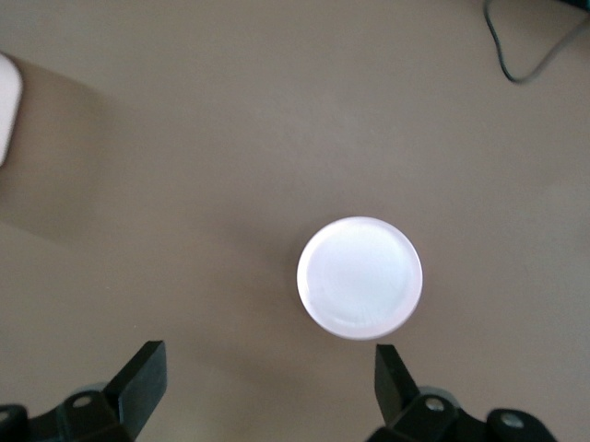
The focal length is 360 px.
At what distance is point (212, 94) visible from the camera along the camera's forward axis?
0.545 meters

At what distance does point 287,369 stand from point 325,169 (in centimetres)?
32.6

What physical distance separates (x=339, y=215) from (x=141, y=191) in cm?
31.7

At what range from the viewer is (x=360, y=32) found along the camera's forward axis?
0.521m

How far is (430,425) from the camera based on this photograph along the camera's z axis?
0.095m

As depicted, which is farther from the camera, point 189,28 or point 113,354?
point 113,354

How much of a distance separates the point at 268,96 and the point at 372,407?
0.518 m

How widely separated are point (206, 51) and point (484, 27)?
16.05 inches

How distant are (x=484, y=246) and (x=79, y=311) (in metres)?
0.661

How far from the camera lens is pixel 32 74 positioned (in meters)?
0.563

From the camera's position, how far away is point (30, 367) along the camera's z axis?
2.013ft

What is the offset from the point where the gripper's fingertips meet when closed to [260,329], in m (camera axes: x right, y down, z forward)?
(-0.048, 0.112, 0.410)

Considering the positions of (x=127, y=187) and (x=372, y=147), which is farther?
(x=127, y=187)

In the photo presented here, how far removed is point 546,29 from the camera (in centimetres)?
50.0

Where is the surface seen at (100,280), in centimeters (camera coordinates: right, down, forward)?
(-32.7, 9.6, 58.8)

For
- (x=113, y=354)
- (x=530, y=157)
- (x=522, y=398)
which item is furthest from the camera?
(x=113, y=354)

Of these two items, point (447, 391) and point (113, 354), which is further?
point (113, 354)

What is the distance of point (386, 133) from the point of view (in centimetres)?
53.0

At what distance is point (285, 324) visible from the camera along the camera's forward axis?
0.570 m

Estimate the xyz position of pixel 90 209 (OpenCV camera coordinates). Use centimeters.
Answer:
(-33.6, -2.1, 57.7)

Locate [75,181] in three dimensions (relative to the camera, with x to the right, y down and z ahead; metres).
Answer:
(-0.361, -0.066, 0.575)

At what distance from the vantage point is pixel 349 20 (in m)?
0.520

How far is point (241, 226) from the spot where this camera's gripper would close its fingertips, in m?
0.407

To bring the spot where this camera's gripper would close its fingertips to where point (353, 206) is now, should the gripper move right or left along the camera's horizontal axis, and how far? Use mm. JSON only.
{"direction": "right", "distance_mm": 96}

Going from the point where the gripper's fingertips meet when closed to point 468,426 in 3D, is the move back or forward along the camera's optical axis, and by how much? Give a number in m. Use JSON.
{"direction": "back", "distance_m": 0.063}

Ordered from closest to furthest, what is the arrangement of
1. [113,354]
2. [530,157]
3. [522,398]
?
[530,157], [522,398], [113,354]

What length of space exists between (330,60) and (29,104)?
485 mm
